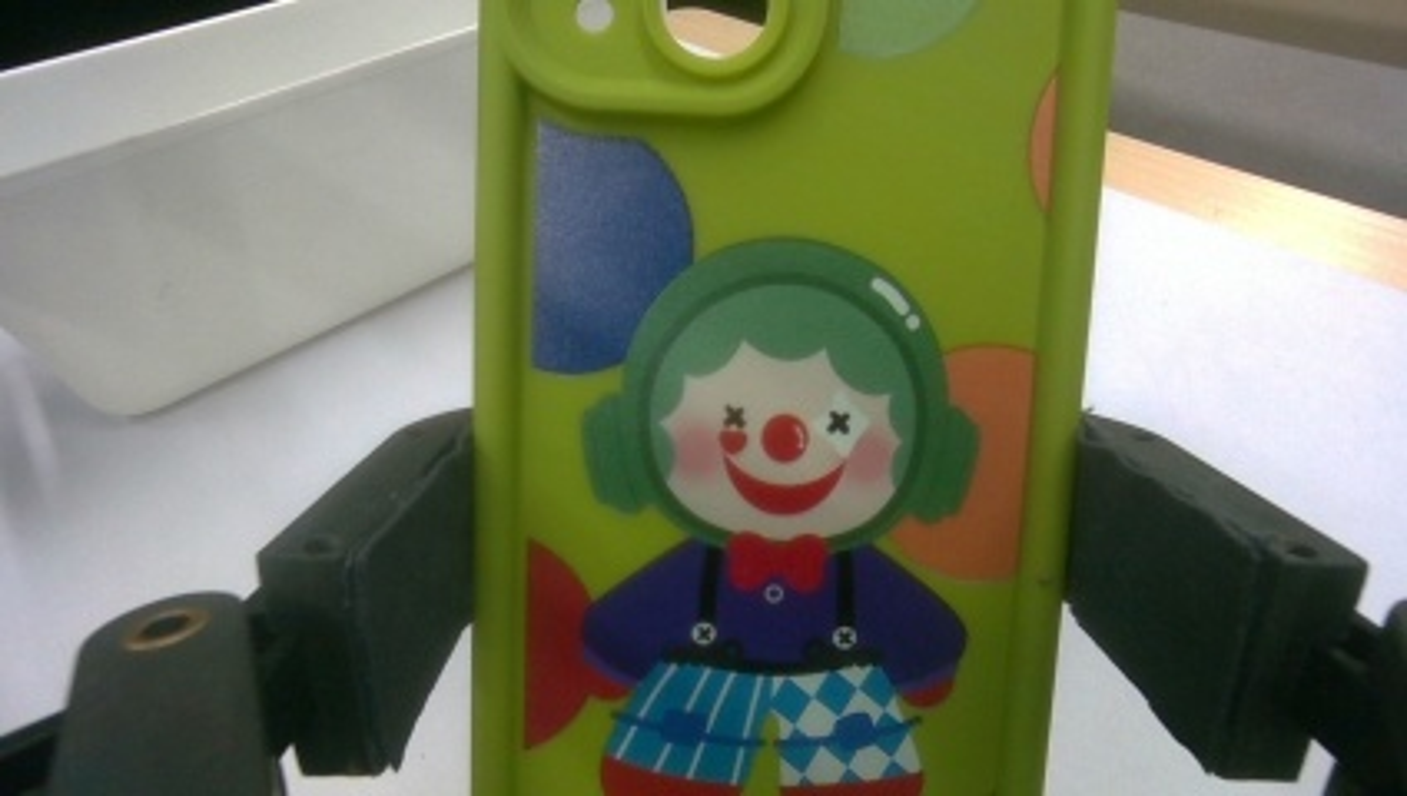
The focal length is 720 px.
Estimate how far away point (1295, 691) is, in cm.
6.1
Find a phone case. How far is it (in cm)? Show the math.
Pixel: (788, 213)
Edge pixels: (475, 395), (1076, 399)
Apparent size = sqrt((1076 - 475)^2 + (399 - 395)^2) = 601 px
Actual size ≈ 6.7 cm
Distance from the camera = focal length * actual size / apparent size = 720 * 6.7 / 601 = 8.0 cm
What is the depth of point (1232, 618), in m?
0.062
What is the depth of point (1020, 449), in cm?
8.1
